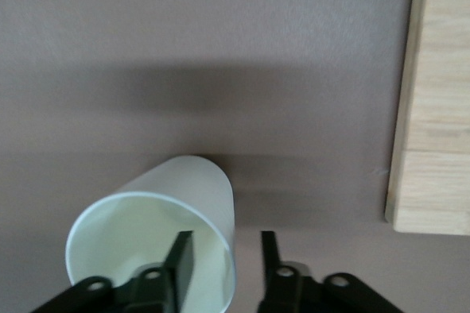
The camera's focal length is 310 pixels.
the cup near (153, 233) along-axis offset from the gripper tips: 2.5 centimetres.
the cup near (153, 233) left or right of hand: Left.
